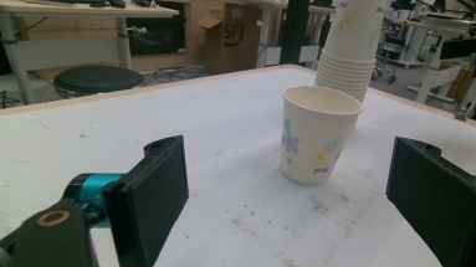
the cup seen at (315, 155) width: 5.8 centimetres.
real length of the cup seen at (315, 155): 9.9 centimetres.
